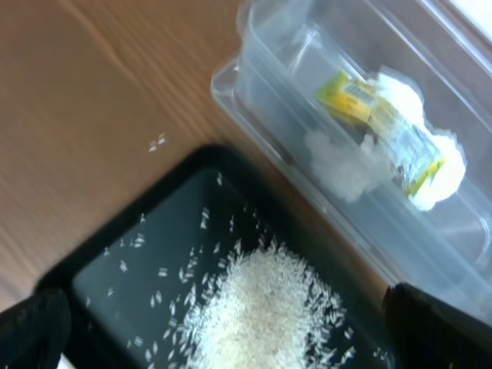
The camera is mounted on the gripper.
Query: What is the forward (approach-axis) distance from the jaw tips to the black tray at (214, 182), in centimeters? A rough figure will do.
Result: Approx. 20 cm.
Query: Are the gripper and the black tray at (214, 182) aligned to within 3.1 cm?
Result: Nope.
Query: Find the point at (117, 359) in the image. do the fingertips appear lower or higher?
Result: Higher.
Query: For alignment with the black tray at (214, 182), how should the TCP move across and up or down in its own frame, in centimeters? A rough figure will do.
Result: Left: 1 cm, then down: 6 cm.
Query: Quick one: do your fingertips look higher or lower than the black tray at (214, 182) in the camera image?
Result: Lower.
